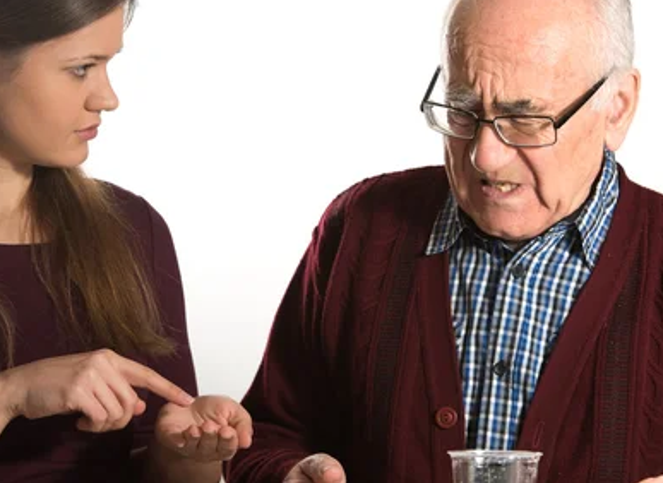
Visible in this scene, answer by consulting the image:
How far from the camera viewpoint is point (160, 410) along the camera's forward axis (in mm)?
2472

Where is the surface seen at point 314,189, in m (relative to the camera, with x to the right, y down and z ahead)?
(-0.04, -0.13, 3.94)

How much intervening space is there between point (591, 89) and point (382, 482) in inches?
25.9

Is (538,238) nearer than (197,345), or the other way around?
(538,238)

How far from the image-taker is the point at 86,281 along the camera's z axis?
2590 mm

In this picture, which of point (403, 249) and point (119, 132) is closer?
point (403, 249)

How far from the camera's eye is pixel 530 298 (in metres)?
2.42

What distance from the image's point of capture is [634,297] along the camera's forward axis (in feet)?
7.84

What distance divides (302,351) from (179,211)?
4.38 feet

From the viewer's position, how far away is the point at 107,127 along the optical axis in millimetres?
3863

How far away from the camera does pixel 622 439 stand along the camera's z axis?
7.63 feet

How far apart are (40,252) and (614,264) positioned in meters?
0.92

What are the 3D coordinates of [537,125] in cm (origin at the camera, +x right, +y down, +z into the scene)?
(29, -16, 230)

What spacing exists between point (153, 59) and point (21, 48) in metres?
1.41

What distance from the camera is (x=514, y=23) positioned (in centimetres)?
232

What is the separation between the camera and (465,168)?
237 centimetres

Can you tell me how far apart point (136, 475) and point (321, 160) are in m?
1.49

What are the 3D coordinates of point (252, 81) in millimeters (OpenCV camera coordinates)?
(-191, -389, 3919)

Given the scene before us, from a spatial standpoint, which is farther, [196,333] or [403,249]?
[196,333]

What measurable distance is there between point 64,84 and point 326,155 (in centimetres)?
152

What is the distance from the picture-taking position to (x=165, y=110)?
3892 millimetres
